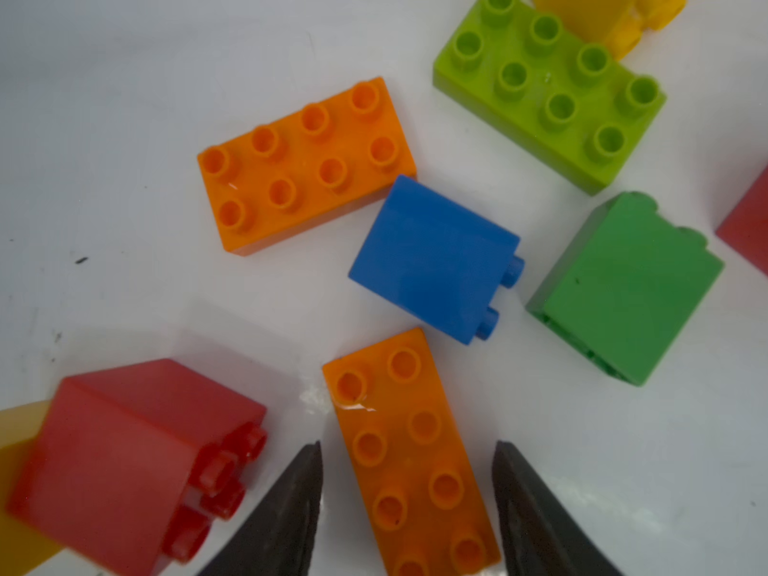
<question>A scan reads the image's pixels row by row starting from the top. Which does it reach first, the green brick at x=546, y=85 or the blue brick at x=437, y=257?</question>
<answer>the green brick</answer>
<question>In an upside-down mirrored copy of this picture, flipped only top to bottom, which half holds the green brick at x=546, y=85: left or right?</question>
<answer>right</answer>
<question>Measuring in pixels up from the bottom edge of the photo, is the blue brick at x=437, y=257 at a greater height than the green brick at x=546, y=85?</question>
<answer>no</answer>
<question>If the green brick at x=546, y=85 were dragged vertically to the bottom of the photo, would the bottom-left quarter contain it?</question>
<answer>no</answer>
